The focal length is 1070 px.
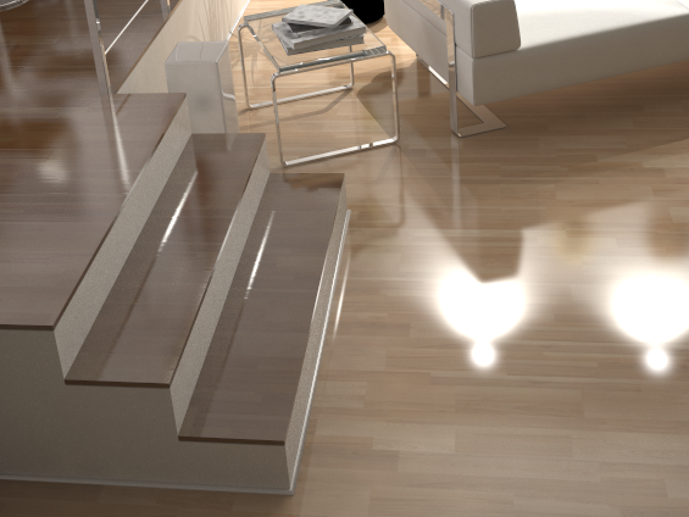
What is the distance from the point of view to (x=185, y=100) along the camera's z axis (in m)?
3.44

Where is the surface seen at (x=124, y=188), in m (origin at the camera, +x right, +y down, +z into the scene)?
(-0.60, -0.19, 2.94)

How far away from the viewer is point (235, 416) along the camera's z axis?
263 cm

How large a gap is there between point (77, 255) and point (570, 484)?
1273 mm

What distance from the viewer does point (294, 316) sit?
292 cm

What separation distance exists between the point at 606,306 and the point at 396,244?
673mm

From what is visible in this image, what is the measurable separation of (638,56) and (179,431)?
7.35 feet

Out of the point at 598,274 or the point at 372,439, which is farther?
the point at 598,274

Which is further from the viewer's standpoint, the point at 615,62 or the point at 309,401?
the point at 615,62

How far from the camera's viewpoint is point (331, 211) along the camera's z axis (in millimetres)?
3345

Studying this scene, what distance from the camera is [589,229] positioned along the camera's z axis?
344 centimetres

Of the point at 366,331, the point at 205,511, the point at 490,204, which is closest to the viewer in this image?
the point at 205,511

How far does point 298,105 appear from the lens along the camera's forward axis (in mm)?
4320

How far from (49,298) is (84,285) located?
113 millimetres

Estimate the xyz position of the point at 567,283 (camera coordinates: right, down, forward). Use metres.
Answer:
(0.65, 0.06, 3.22)

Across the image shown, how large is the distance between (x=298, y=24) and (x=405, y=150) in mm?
609

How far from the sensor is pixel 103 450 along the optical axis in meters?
2.64

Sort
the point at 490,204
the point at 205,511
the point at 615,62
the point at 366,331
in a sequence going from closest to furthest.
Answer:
the point at 205,511 < the point at 366,331 < the point at 490,204 < the point at 615,62

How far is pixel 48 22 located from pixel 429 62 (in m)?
1.51

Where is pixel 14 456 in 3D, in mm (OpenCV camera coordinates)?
(-797, 467, 2690)

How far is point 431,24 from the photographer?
397 cm

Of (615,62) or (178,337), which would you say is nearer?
(178,337)

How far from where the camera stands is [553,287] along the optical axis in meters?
3.21
